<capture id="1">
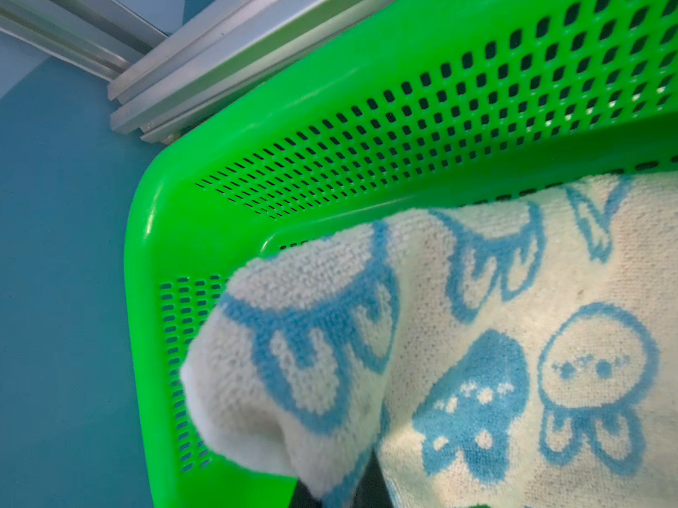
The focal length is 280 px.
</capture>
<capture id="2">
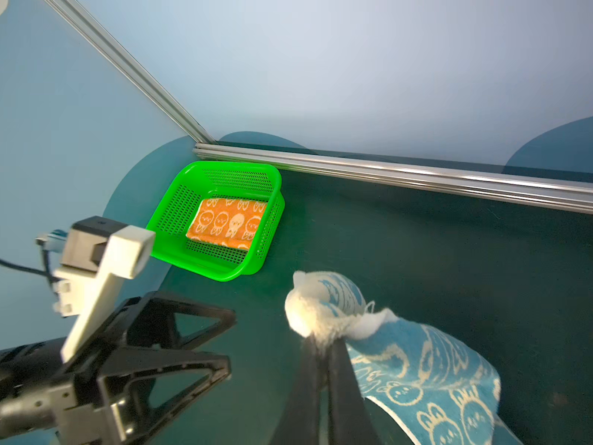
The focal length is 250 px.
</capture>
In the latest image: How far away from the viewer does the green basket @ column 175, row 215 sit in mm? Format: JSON {"result_mm": 742}
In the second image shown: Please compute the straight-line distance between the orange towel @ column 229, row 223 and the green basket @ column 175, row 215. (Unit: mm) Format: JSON {"result_mm": 178}
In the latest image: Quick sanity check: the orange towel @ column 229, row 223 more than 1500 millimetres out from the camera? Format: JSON {"result": false}
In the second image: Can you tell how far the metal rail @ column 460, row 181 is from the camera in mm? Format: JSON {"result_mm": 403}
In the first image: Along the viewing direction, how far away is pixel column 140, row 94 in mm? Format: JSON {"result_mm": 204}
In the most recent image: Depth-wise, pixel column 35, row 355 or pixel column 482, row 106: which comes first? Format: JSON {"result": "pixel column 35, row 355"}
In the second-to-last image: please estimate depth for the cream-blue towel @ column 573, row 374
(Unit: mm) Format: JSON {"result_mm": 118}
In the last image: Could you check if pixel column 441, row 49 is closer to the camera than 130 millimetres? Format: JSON {"result": false}
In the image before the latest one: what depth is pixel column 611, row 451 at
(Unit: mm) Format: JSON {"result_mm": 116}
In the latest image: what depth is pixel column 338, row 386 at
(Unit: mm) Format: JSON {"result_mm": 70}
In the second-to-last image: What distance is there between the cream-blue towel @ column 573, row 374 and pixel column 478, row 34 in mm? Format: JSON {"result_mm": 130}
